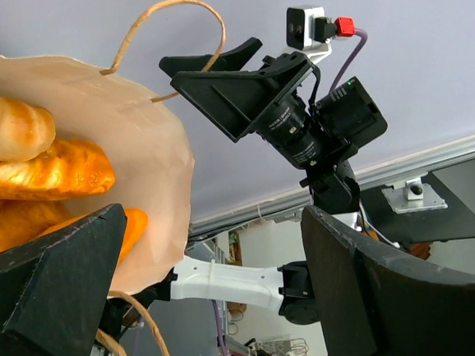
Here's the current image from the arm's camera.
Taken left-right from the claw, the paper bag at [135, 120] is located 8.2 cm left.
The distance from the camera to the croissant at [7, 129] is 23.5 cm.
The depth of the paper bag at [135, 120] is 31.8 cm.
